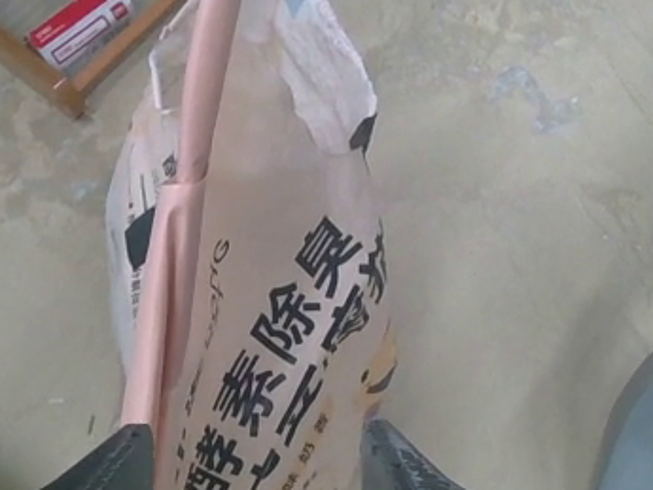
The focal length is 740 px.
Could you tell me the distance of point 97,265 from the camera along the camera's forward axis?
0.457m

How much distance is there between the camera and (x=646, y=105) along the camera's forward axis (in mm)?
482

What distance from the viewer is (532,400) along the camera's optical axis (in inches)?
16.23

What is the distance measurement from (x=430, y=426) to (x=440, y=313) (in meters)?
0.067

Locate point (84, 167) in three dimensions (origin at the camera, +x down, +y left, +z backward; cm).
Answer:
(-5.1, 16.0, -48.5)

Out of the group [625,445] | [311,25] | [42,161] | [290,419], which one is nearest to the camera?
[290,419]

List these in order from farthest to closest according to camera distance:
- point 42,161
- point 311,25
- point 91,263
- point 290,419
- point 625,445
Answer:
1. point 42,161
2. point 91,263
3. point 625,445
4. point 311,25
5. point 290,419

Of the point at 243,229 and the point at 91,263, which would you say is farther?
the point at 91,263

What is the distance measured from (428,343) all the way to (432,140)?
13.3 centimetres

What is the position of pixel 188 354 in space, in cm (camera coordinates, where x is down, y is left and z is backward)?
(2.8, 3.5, -18.2)

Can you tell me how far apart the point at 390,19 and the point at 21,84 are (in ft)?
0.848

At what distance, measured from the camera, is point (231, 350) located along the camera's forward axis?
0.727 ft

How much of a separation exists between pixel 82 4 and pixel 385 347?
1.056 feet

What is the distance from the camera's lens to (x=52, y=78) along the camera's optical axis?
1.539ft

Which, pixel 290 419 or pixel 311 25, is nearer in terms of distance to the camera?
pixel 290 419

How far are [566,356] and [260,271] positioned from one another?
0.257 metres

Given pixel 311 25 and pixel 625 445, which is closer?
pixel 311 25

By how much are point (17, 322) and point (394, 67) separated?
11.53 inches

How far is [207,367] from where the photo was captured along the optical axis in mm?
207

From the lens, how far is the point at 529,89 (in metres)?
0.490

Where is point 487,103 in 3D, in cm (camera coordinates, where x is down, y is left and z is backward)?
(-9.0, -10.3, -48.8)

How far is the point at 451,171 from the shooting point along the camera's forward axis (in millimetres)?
470

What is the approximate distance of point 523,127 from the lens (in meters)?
0.480
